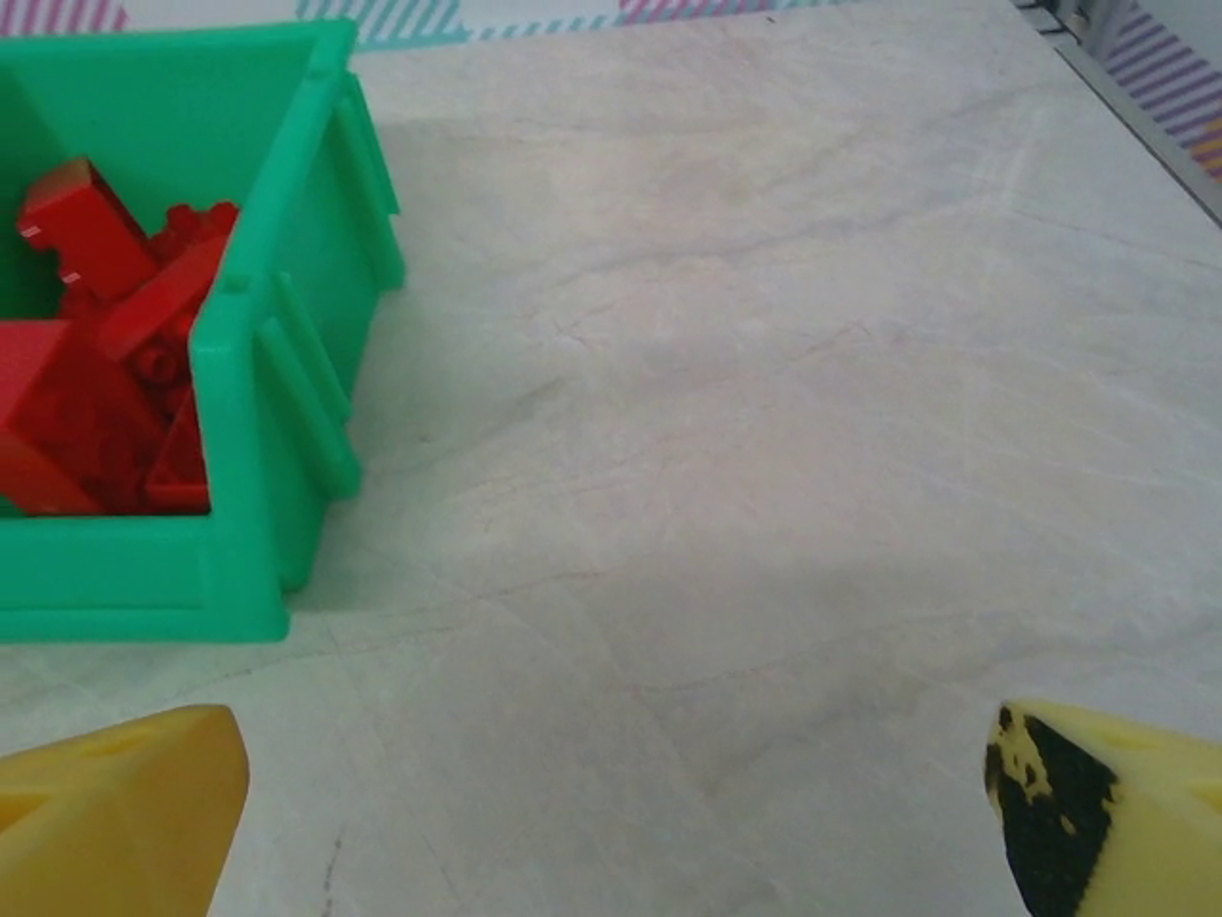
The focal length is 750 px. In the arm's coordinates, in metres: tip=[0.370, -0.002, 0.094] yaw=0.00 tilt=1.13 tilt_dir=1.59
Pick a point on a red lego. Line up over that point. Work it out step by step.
Red lego: at (73, 214)
Where the gripper would land: (631, 869)
Error right in the picture ≈ -0.161 m
Error up in the picture ≈ 0.165 m
Picture right, in the arm's axes = (cos(yaw), sin(yaw)) = (cos(0.00), sin(0.00)) = (1.000, 0.000)
Picture up, in the arm's axes = (-sin(yaw), cos(yaw)) = (0.000, 1.000)
Move = error right × picture right + error up × picture up = -0.161 × (1.000, 0.000) + 0.165 × (0.000, 1.000) = (-0.161, 0.165) m
Goal = tip + move = (0.370, -0.002) + (-0.161, 0.165) = (0.209, 0.163) m
Length of the move = √((-0.161)² + 0.165²) = 0.231 m
Lined up to begin with (within 0.02 m)? 0.231 ≥ 0.02, so no
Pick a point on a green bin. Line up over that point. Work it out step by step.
Green bin: at (249, 115)
Where the gripper would land: (631, 869)
Error right in the picture ≈ -0.118 m
Error up in the picture ≈ 0.209 m
Picture right, in the arm's axes = (cos(yaw), sin(yaw)) = (cos(0.00), sin(0.00)) = (1.000, 0.000)
Picture up, in the arm's axes = (-sin(yaw), cos(yaw)) = (0.000, 1.000)
Move = error right × picture right + error up × picture up = -0.118 × (1.000, 0.000) + 0.209 × (0.000, 1.000) = (-0.118, 0.209) m
Goal = tip + move = (0.370, -0.002) + (-0.118, 0.209) = (0.252, 0.207) m
Length of the move = √((-0.118)² + 0.209²) = 0.240 m
Lined up to begin with (within 0.02 m)? 0.240 ≥ 0.02, so no
